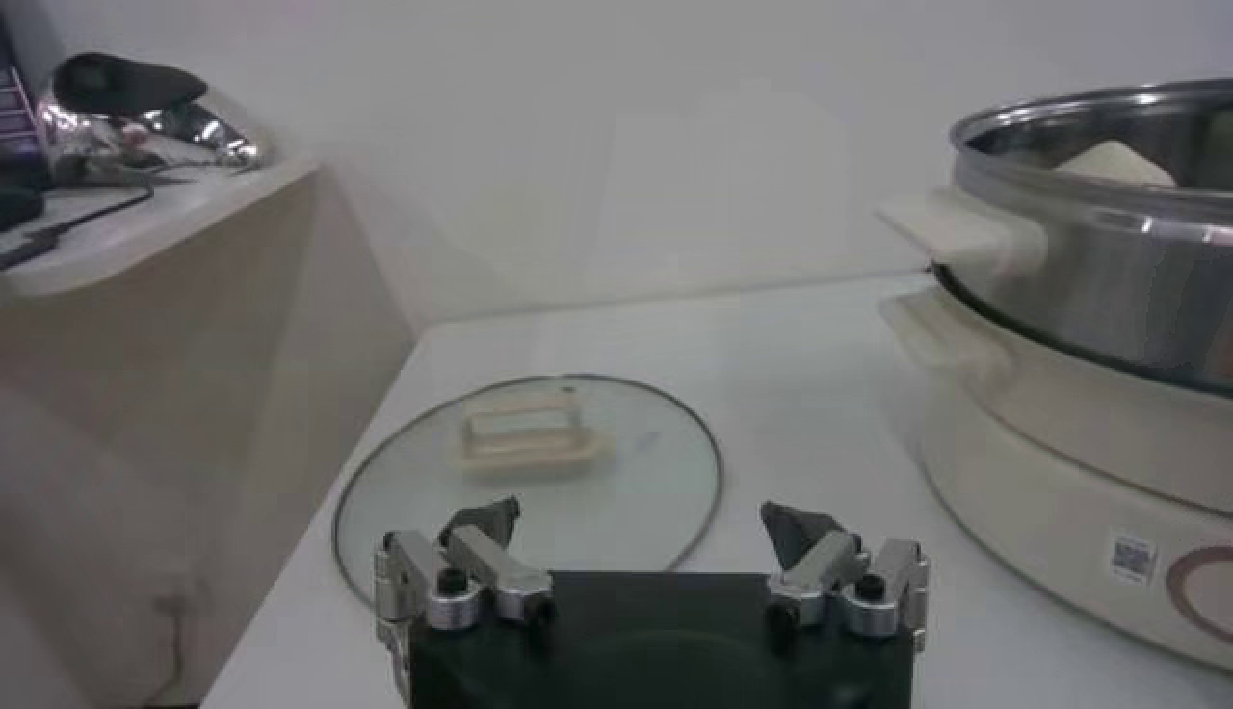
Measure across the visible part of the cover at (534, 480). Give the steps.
Physical size ≈ 28.4 cm
Opposite edges: (335, 507), (719, 457)
Size in pixels = √((719 - 335)² + (507 - 457)²) = 387 px
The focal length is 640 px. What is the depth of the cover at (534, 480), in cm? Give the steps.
Depth = focal length · physical size / size in pixels = 640 · 28.4 / 387 = 47.0 cm
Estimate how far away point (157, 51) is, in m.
0.60
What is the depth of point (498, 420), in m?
0.46
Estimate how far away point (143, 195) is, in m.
0.50
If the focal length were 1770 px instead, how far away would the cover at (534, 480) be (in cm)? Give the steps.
Depth = focal length · physical size / size in pixels = 1770 · 28.4 / 387 = 129.9 cm
